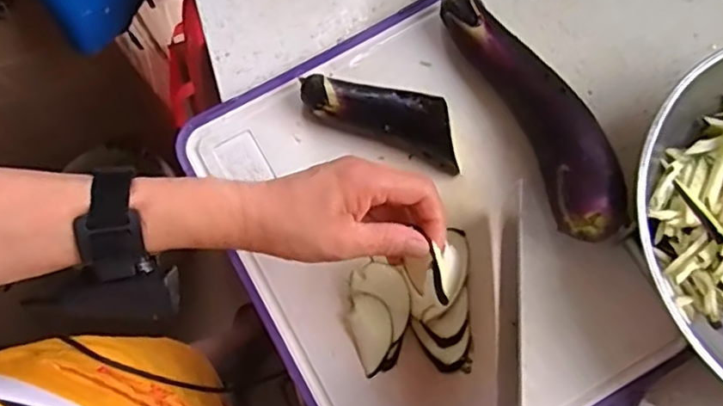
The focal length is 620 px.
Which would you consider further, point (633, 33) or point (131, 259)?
point (633, 33)

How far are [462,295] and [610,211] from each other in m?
0.129

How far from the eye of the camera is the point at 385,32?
56.3 centimetres

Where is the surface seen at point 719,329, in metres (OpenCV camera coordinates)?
(0.282, 0.099, 0.502)

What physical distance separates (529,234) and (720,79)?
195 millimetres

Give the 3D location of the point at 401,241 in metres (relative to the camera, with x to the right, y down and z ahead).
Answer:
(0.025, 0.024, 0.399)

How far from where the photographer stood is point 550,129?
0.502 meters

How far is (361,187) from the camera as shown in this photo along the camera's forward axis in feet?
1.258

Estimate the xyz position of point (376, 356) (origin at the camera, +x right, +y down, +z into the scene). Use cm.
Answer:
(1.1, 12.1, 49.5)

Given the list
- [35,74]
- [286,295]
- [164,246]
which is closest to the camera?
[164,246]

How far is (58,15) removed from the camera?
65.1 centimetres

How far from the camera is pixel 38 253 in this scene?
0.339 metres

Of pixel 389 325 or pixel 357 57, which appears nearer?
pixel 389 325

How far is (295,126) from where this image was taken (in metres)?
0.541

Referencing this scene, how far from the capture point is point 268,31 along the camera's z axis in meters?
0.577

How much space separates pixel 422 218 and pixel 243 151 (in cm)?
20.4

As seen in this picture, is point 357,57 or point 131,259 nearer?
point 131,259

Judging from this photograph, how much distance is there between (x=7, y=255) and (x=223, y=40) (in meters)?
0.311

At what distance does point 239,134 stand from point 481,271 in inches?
9.34

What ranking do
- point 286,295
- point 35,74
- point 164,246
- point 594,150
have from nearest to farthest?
point 164,246
point 594,150
point 286,295
point 35,74

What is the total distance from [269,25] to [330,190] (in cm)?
26.0

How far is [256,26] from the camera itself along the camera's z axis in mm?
578

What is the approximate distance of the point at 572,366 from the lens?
50.8 centimetres
